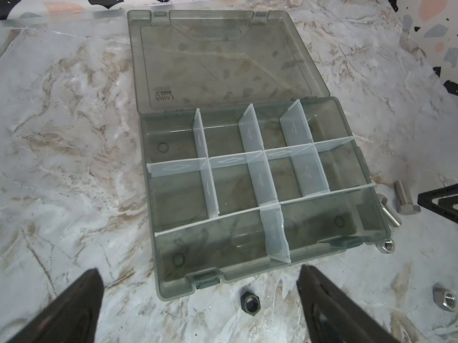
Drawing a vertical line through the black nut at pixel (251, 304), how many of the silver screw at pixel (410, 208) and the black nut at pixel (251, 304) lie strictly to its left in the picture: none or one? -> None.
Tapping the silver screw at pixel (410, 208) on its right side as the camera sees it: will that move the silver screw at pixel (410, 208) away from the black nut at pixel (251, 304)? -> No.
